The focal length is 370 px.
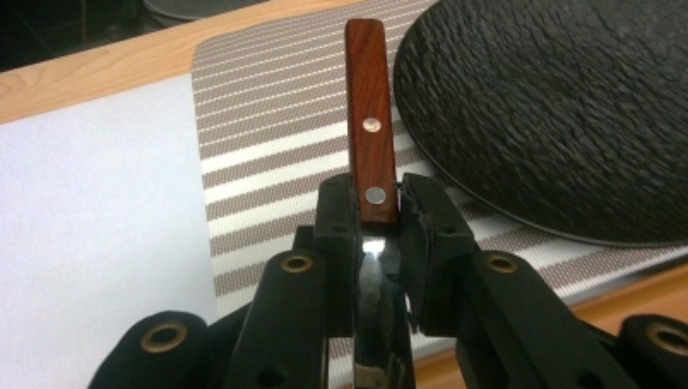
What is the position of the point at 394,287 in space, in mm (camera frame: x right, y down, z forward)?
(12, 22, 89)

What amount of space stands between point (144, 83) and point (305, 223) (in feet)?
0.676

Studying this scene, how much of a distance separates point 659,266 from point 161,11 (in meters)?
1.709

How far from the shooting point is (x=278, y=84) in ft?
0.866

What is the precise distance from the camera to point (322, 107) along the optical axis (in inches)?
9.79

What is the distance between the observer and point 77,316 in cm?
19.1

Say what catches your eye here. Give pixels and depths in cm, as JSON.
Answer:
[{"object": "wooden-handled knife", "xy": [368, 124], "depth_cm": 10.9}]

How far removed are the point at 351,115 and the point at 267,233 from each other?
11.3cm

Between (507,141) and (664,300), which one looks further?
(507,141)

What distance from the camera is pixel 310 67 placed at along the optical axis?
0.884ft

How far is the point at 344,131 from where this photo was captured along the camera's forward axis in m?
0.237

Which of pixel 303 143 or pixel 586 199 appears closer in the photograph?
pixel 586 199

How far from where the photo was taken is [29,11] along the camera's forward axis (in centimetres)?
105.6

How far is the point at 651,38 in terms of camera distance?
23.5 cm

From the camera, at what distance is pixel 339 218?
0.082m

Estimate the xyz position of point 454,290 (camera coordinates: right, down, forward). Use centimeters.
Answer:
(2.3, 2.0, 7.7)

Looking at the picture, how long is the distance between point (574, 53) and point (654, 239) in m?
0.133

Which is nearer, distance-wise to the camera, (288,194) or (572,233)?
(572,233)
